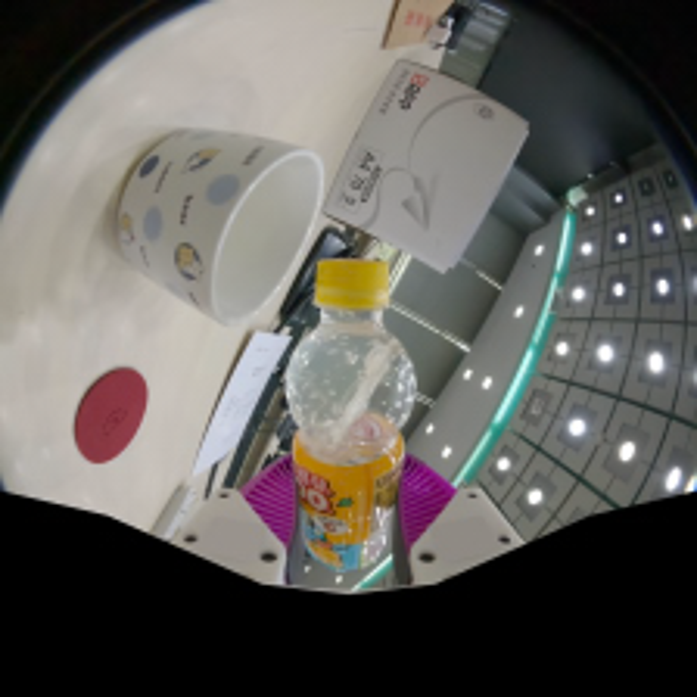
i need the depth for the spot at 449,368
531.7 centimeters, roughly.
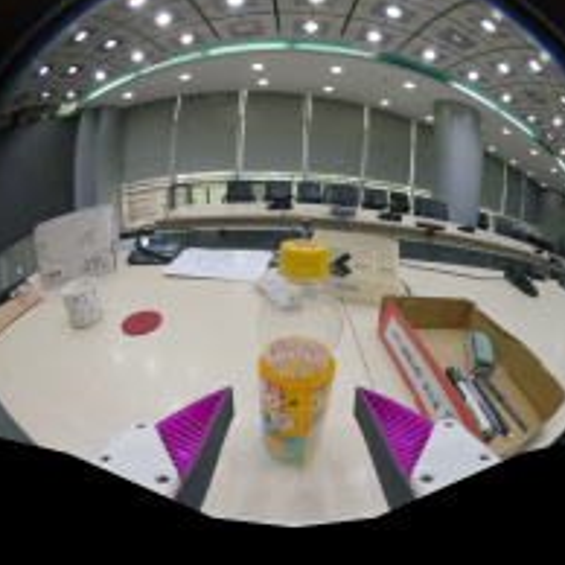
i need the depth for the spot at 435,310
43.7 centimeters, roughly.
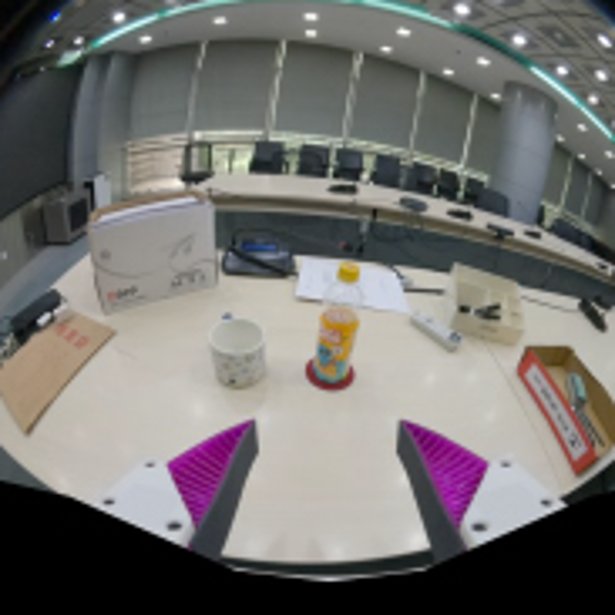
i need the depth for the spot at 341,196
190.5 centimeters, roughly.
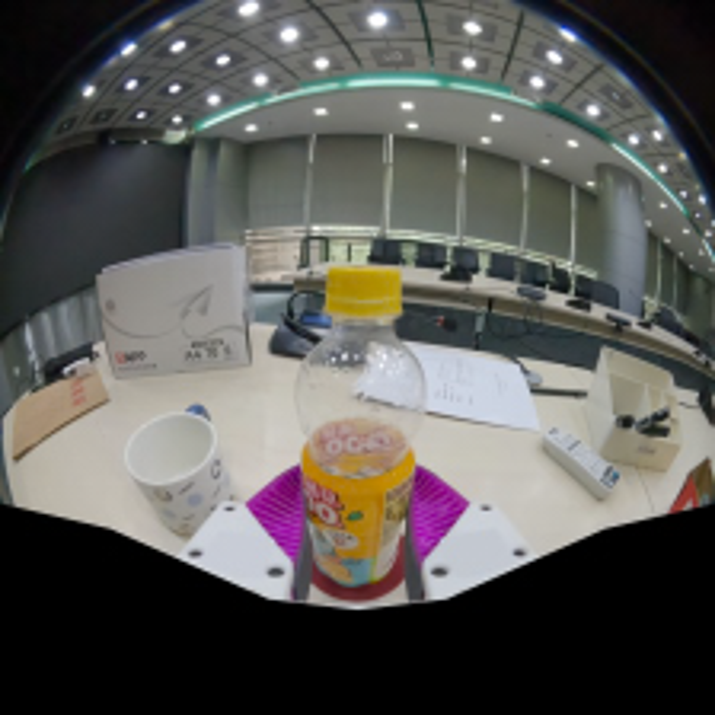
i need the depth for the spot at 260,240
478.5 centimeters, roughly.
